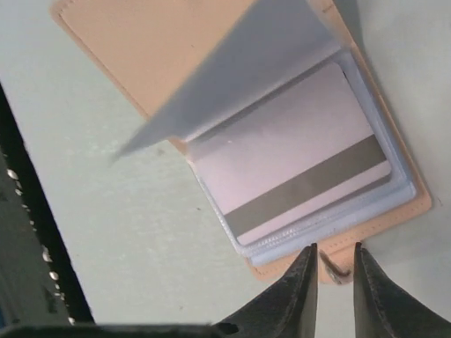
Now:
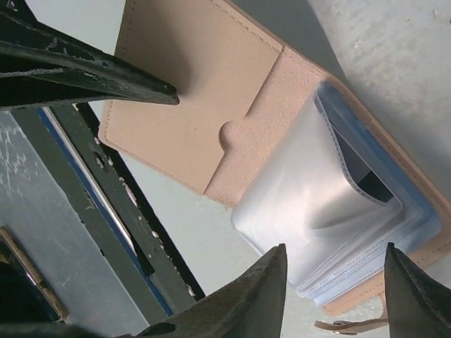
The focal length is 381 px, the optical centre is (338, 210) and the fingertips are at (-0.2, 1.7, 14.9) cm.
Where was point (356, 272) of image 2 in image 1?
[317, 230]
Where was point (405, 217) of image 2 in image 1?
[385, 179]
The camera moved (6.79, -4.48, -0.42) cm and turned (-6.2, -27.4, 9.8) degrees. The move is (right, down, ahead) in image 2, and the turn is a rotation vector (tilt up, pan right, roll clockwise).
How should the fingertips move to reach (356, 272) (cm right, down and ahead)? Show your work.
In image 1: (317, 230)
Lens distortion: small
Without the rotation = (317, 230) rotated by (6.2, 27.4, -9.8) degrees = (509, 175)
Shift in x = 509 - 356 = 153 px
Pixels from centre = 509 - 338 = 171 px
Depth = (focal length × move right - pixels from centre × move ahead) / shift = (381 × 6.79 - 171 × (-0.42)) / 153 = (2586.99 - (-71.82)) / 153 = 2658.81 / 153 = 17.4 cm
Right of the camera = (x - centre x) × depth / focal length = (356 - 338) × 17.4 / 381 = 0.8 cm
Down from the camera = (y - centre y) × depth / focal length = (272 - 210) × 17.4 / 381 = 2.8 cm
Offset = (right, down, depth) - fingertips = (0.8, 2.8, 17.4) - (-0.2, 1.7, 14.9) = (1.0, 1.1, 2.5) cm
Between the fingers? no
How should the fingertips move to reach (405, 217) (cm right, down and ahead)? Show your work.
In image 1: (385, 179)
Lens distortion: small
Without the rotation = (385, 179) rotated by (6.2, 27.4, -9.8) degrees = (589, 98)
Shift in x = 589 - 405 = 184 px
Pixels from centre = 589 - 338 = 251 px
Depth = (focal length × move right - pixels from centre × move ahead) / shift = (381 × 6.79 - 251 × (-0.42)) / 184 = (2586.99 - (-105.42)) / 184 = 2692.41 / 184 = 14.6 cm
Right of the camera = (x - centre x) × depth / focal length = (405 - 338) × 14.6 / 381 = 2.6 cm
Down from the camera = (y - centre y) × depth / focal length = (217 - 210) × 14.6 / 381 = 0.3 cm
Offset = (right, down, depth) - fingertips = (2.6, 0.3, 14.6) - (-0.2, 1.7, 14.9) = (2.8, -1.4, -0.3) cm
Between the fingers? maybe
